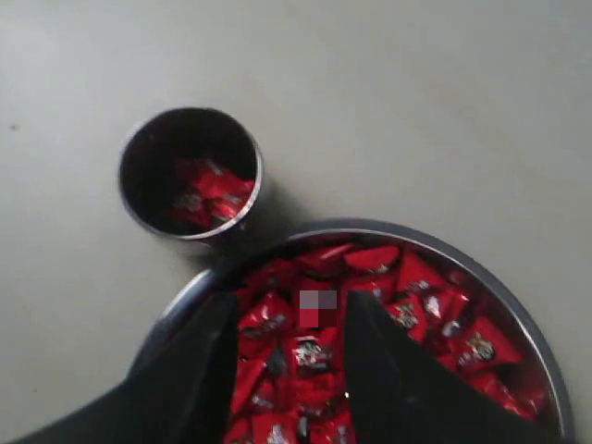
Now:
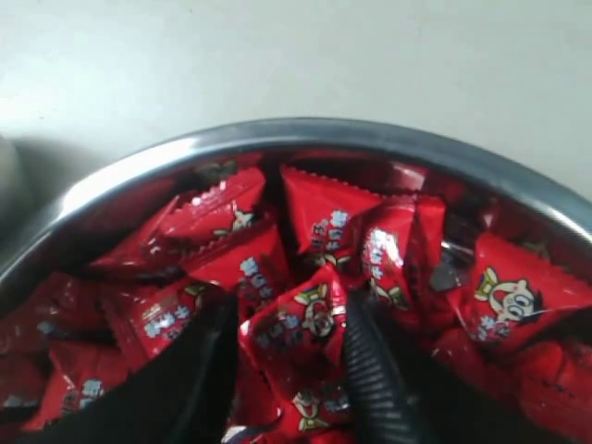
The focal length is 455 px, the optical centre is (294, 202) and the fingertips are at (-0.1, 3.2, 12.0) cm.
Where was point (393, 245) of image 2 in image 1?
[438, 305]
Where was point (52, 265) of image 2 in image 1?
[277, 255]
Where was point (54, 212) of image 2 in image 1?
[287, 235]
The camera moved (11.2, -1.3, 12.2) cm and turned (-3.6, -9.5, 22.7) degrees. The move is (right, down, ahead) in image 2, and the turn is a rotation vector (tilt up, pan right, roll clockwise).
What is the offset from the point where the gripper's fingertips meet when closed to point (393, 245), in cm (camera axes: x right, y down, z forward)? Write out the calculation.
In image 1: (438, 305)
Lens distortion: small
Corrected for the turn = (438, 305) rotated by (3.6, 9.5, -22.7) degrees = (549, 200)
Disparity in x = 549 − 393 = 156 px
Pixels from centre = 549 − 294 = 255 px
Depth = (focal length × move right − pixels from centre × move ahead) ÷ disparity = (455 × 11.2 − 255 × 12.2) ÷ 156 = (5096 − 3111) ÷ 156 = 1985 ÷ 156 = 12.7 cm
Right of the camera = (x − centre x) × depth ÷ focal length = (393 − 294) × 12.7 ÷ 455 = 2.8 cm
Down from the camera = (y − centre y) × depth ÷ focal length = (245 − 202) × 12.7 ÷ 455 = 1.2 cm
From the fingertips = (right, down, depth) − fingertips = (2.8, 1.2, 12.7) − (-0.1, 3.2, 12.0) = (2.9, -2.0, 0.7) cm
Between the fingers? maybe
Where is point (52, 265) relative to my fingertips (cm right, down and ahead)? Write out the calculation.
In image 1: (277, 255)
Lens distortion: small
Corrected for the turn = (277, 255) rotated by (3.6, 9.5, -22.7) degrees = (367, 215)
Disparity in x = 367 − 52 = 315 px
Pixels from centre = 367 − 294 = 73 px
Depth = (focal length × move right − pixels from centre × move ahead) ÷ disparity = (455 × 11.2 − 73 × 12.2) ÷ 315 = (5096 − 890.6) ÷ 315 = 4205.4 ÷ 315 = 13.4 cm
Right of the camera = (x − centre x) × depth ÷ focal length = (52 − 294) × 13.4 ÷ 455 = -7.1 cm
Down from the camera = (y − centre y) × depth ÷ focal length = (265 − 202) × 13.4 ÷ 455 = 1.9 cm
From the fingertips = (right, down, depth) − fingertips = (-7.1, 1.9, 13.4) − (-0.1, 3.2, 12.0) = (-7.0, -1.3, 1.4) cm
Between the fingers? no
